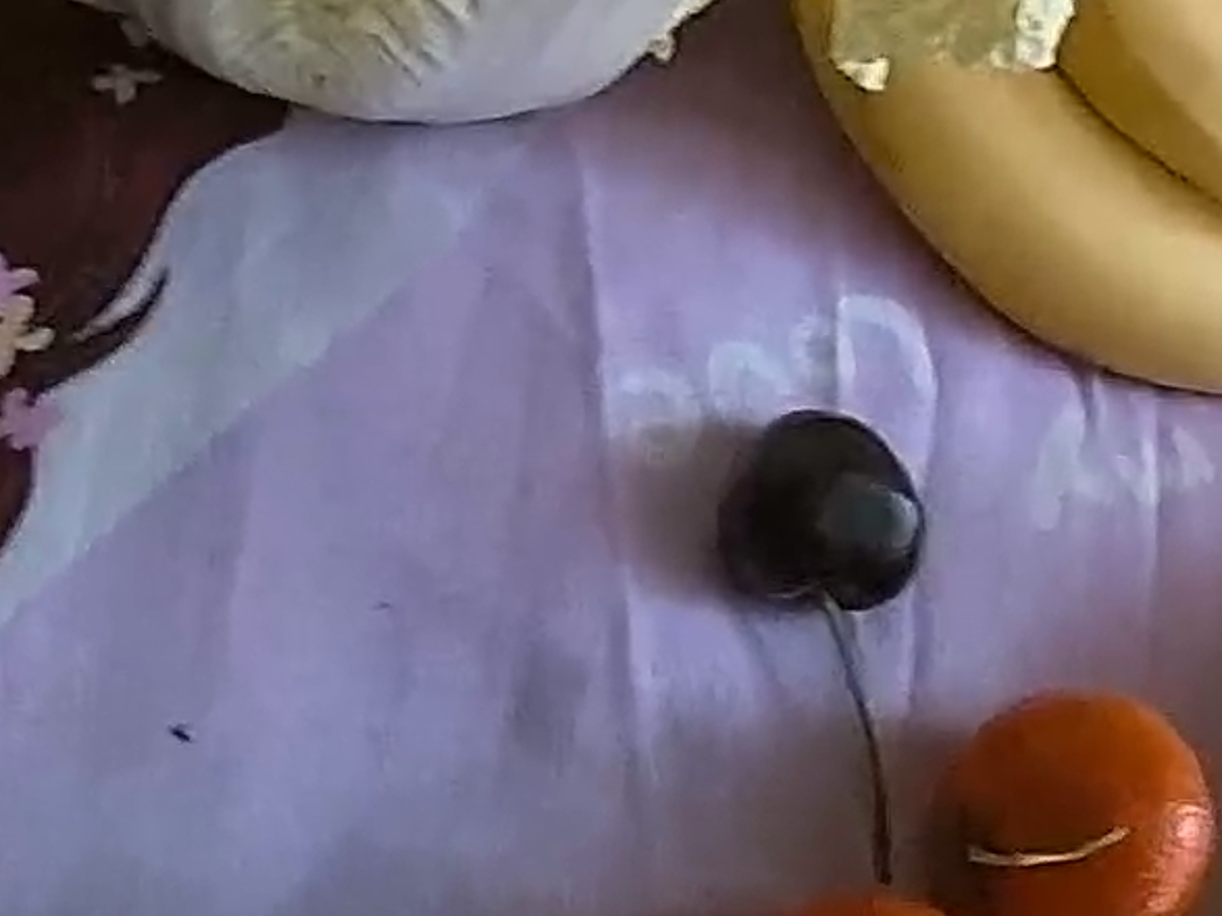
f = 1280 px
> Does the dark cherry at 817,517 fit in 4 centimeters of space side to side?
yes
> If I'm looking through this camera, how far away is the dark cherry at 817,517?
16.0 centimeters
